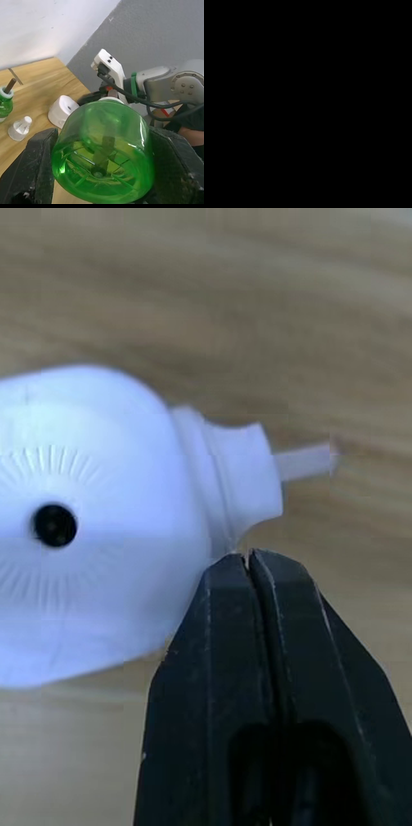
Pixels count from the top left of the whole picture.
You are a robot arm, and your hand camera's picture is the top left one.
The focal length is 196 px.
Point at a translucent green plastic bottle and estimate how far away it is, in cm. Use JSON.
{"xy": [102, 150], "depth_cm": 8.0}
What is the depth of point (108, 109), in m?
0.09
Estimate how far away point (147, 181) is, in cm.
8.3
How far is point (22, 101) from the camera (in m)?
0.37
